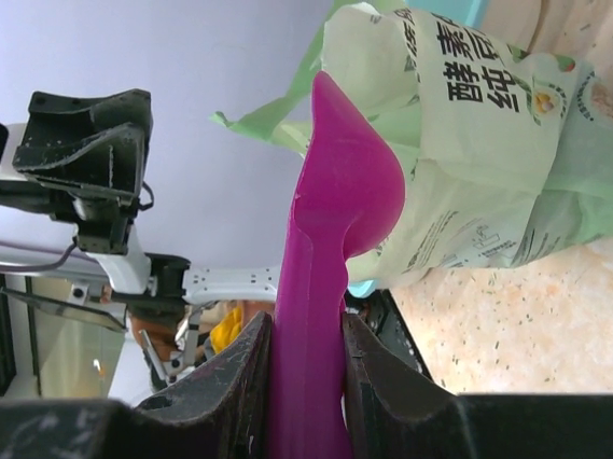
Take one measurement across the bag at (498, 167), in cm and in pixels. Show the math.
Physical span ≈ 16.3 cm
Opposite edges: (487, 36), (508, 266)
Span in the image = sqrt((508 - 487)^2 + (266 - 36)^2) = 231 px
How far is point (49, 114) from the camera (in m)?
0.365
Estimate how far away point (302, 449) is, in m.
0.105
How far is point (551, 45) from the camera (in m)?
0.426
